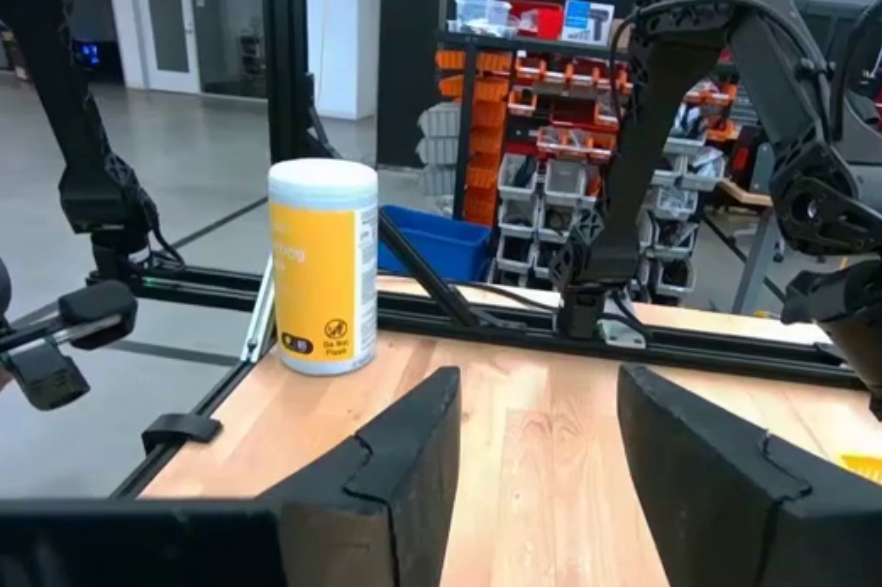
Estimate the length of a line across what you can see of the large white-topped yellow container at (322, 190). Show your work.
True size ≈ 10.1 cm
Edges: (275, 267), (376, 267)
Apparent size = 376 − 275 = 101 px
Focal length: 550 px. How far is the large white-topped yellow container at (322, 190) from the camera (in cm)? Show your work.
Depth = focal length × true size / apparent size = 550 × 10.1 / 101 = 55.0 cm
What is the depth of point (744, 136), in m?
2.16
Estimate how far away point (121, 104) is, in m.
5.42
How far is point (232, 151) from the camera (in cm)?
475.5
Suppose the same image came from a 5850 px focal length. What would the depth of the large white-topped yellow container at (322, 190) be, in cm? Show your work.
Depth = focal length × true size / apparent size = 5850 × 10.1 / 101 = 585.0 cm
